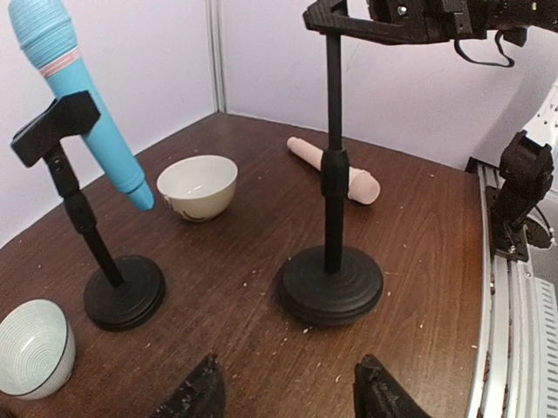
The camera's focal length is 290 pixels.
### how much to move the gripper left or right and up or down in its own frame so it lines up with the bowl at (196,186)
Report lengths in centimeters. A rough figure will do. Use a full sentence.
To line the gripper up with the bowl at (196,186) in its own frame, it should move 15 cm left and 5 cm down.

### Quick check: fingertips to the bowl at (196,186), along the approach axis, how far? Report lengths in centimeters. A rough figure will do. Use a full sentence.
Moving straight along its axis, the tool tip reaches the level of the bowl at (196,186) after 36 cm.

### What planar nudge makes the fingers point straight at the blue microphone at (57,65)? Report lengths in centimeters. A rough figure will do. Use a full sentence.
The end effector points straight at the blue microphone at (57,65) after shifting 17 cm left and 13 cm up.

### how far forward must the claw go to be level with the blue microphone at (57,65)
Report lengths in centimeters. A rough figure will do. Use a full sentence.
The along-axis distance from the fingertips to the blue microphone at (57,65) works out to 11 cm.

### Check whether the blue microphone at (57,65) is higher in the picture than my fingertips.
Yes.

